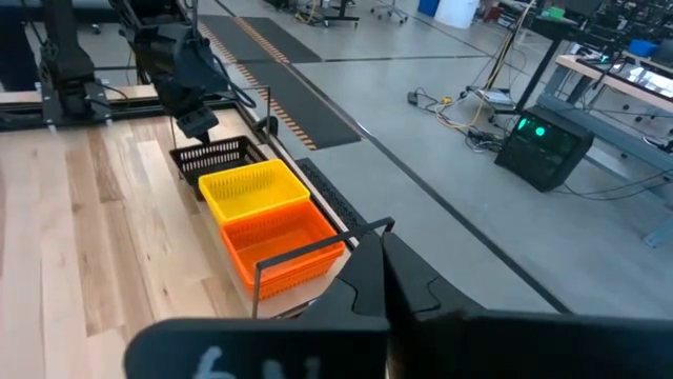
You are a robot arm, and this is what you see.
camera depth of the spot at pixel (184, 80)	0.47 m
the spot at pixel (360, 258) camera distance	0.09 m
the spot at pixel (312, 181) camera depth	1.24 m
lens-to-spot at pixel (334, 237) distance	0.44 m
